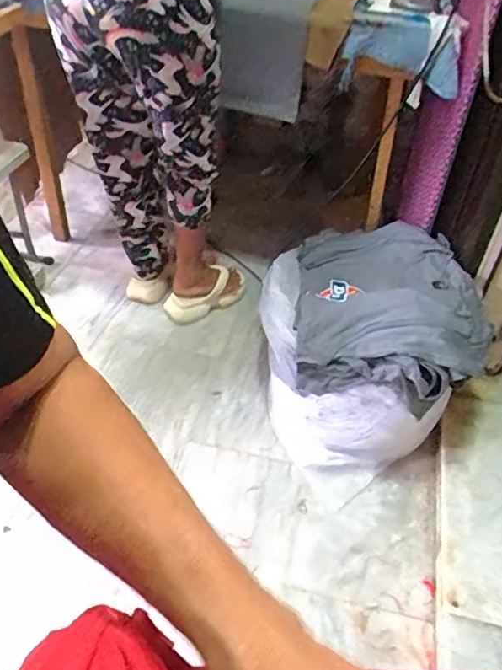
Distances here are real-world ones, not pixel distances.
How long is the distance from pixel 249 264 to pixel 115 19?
911mm

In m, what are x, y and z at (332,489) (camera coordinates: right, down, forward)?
(0.192, 0.364, 1.362)

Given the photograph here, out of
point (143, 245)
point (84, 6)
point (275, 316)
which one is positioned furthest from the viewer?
point (143, 245)

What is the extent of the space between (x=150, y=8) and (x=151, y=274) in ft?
2.522

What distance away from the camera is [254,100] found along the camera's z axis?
1.717 meters

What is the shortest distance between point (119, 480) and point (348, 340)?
0.986 metres

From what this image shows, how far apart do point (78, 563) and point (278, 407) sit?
22.27 inches

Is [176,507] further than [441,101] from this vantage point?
No

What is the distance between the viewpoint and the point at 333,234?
5.371ft

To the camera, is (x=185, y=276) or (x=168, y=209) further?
(x=185, y=276)

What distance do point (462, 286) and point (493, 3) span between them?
1.849 ft

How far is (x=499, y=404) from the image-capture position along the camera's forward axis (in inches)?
58.39

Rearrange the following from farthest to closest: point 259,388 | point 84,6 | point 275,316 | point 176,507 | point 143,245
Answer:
point 143,245 → point 259,388 → point 275,316 → point 84,6 → point 176,507

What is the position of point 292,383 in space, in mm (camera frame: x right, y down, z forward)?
(91, 105, 1271)

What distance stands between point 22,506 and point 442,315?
3.278 ft

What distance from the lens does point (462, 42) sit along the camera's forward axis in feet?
4.098

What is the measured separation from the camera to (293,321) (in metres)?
1.308

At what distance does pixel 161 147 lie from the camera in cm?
139.1

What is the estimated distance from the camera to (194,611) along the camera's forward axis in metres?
0.231

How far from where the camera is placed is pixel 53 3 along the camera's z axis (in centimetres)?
114.3

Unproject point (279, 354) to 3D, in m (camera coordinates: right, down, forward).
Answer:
(0.064, 0.044, 1.306)

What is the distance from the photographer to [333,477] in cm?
138.3

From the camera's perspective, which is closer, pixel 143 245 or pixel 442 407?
pixel 442 407
